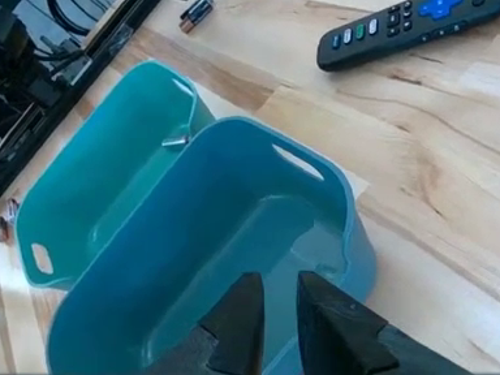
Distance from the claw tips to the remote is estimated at 282 mm.
